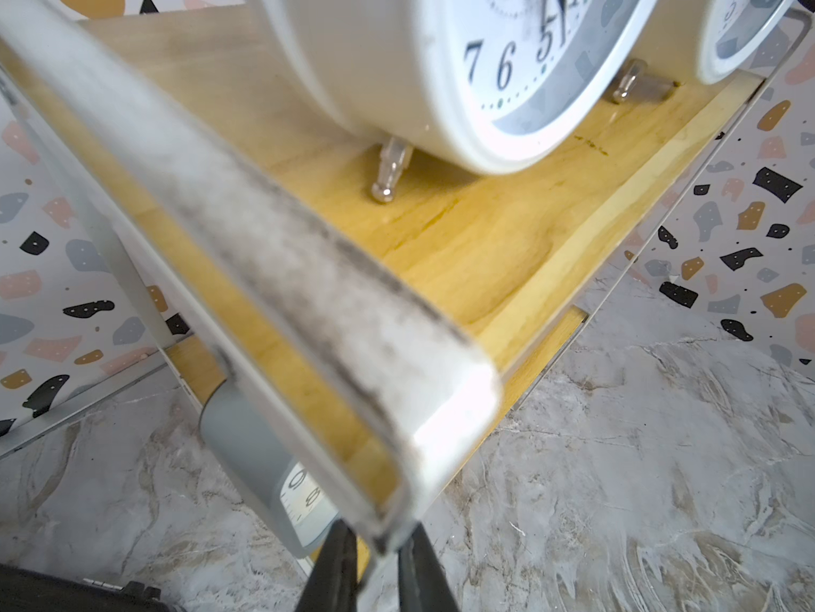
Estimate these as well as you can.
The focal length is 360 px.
From the camera, how far is the black flat case at (12, 598), in centimeters? Answer in JSON. Answer: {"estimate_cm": 24.3}
To center the black flat case at (12, 598) on the gripper's axis, what sideways and vertical motion is required, in centimeters? Answer in JSON. Count right and up as positive. Answer: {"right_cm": -25.1, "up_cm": -17.2}
